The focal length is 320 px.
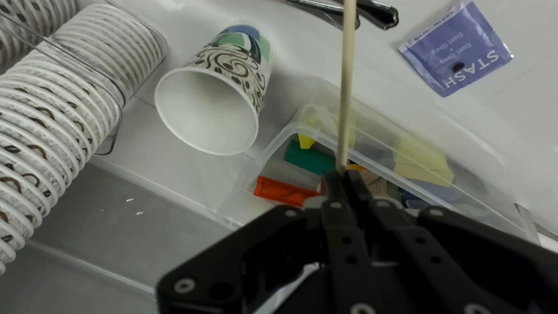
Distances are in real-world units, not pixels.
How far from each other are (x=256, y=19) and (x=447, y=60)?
0.597 feet

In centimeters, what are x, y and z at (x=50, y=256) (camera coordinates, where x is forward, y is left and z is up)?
(30.5, 22.0, -9.4)

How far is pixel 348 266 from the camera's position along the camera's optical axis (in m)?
0.086

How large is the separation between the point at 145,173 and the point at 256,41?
20.4 cm

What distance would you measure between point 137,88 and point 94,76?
0.048 metres

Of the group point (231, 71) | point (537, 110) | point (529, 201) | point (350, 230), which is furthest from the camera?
point (529, 201)

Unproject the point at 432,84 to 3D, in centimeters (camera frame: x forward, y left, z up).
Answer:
(31.2, -14.7, 7.2)

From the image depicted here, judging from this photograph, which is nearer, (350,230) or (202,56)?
(350,230)

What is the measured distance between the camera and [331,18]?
29.3 cm

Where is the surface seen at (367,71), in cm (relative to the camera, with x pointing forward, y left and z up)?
(32.1, -8.7, 8.7)

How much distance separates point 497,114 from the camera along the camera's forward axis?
1.060 ft

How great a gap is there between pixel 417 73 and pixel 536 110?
0.395ft

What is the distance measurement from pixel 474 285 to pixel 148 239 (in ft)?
1.120

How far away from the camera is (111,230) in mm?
340

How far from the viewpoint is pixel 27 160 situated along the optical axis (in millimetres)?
221

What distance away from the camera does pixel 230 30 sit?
298 mm

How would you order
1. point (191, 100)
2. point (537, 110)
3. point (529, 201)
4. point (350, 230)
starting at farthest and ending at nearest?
point (529, 201) > point (537, 110) > point (191, 100) > point (350, 230)

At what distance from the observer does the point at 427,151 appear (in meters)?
0.355

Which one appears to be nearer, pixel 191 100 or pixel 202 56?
pixel 202 56

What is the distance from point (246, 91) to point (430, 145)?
23.1 cm

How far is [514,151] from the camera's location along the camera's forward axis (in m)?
0.350

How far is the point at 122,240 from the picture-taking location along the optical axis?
34.0 cm

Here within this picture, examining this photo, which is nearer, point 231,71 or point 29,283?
point 231,71
